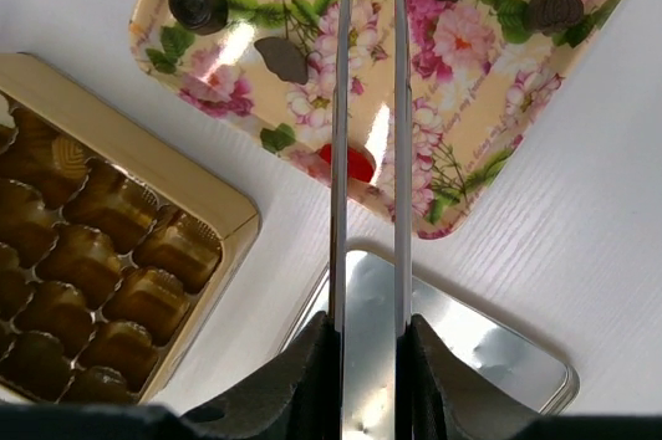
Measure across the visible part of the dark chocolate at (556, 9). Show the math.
Physical size ≈ 2.6 cm
Edge pixels: (528, 9), (582, 9)
Size in pixels = 582 - 528 = 54 px
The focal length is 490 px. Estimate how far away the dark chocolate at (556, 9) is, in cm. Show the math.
Depth = focal length · physical size / size in pixels = 490 · 2.6 / 54 = 23.6 cm
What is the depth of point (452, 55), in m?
0.259
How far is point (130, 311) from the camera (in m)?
0.294
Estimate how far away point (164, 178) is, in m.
0.255
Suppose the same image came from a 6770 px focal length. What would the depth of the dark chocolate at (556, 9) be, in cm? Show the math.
Depth = focal length · physical size / size in pixels = 6770 · 2.6 / 54 = 326.0 cm
